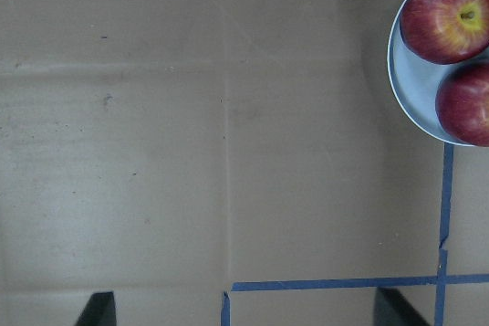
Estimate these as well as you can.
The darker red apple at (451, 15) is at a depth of thirty-five centimetres.
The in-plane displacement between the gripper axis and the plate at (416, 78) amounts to nineteen centimetres right and ten centimetres up.
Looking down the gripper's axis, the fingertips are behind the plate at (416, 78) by twenty-seven centimetres.
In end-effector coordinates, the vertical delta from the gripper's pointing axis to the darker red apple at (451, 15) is fifteen centimetres up.
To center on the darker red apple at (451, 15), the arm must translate right.
